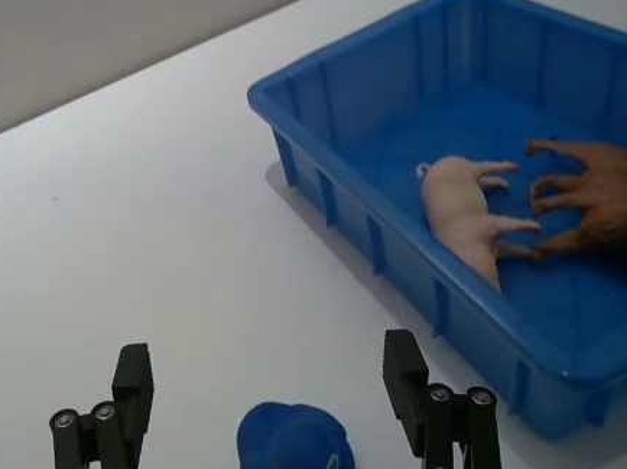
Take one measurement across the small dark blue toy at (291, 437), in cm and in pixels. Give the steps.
True span ≈ 4.4 cm
Endpoints: (237, 437), (347, 439)
Apparent span = √((347 − 237)² + (439 − 437)²) = 110 px
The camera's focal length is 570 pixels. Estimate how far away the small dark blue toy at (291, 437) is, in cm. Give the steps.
Distance = focal length × true span ÷ apparent span = 570 × 4.4 ÷ 110 = 22.8 cm
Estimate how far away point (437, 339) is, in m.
0.27
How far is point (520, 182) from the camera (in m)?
0.33
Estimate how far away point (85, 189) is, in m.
0.43
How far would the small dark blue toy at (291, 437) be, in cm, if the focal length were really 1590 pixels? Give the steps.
Distance = focal length × true span ÷ apparent span = 1590 × 4.4 ÷ 110 = 63.6 cm
